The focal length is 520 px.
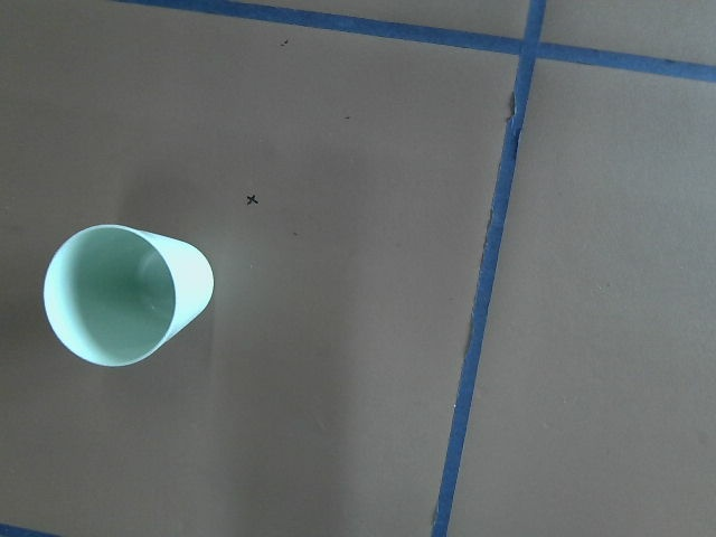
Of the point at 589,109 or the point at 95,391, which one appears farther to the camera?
the point at 95,391

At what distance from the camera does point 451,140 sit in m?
0.341

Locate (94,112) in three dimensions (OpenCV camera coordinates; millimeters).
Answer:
(-183, -107, 356)

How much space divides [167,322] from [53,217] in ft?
0.368

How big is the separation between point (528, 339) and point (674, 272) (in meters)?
0.103

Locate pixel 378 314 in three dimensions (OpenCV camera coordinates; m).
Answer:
(0.013, 0.033, 0.353)

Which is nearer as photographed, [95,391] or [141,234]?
[141,234]

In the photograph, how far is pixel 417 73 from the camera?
0.339m

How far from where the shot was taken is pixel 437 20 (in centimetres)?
33.6

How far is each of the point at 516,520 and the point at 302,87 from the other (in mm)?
330

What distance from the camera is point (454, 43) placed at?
0.336 meters

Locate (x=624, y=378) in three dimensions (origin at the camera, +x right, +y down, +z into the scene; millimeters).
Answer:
(177, 75, 345)

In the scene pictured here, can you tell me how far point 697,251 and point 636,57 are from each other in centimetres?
13.1

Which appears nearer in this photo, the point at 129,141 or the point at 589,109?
the point at 589,109

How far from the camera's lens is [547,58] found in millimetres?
333

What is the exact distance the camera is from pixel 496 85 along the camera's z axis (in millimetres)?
336

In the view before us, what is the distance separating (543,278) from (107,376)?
31.1 cm

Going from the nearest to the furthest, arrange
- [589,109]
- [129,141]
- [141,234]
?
[141,234]
[589,109]
[129,141]

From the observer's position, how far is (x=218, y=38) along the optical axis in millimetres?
347

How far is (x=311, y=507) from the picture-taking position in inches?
14.43

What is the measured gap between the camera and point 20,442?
0.378 meters

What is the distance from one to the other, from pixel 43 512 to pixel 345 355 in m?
0.257

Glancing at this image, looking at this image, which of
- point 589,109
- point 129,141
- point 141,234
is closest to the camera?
point 141,234
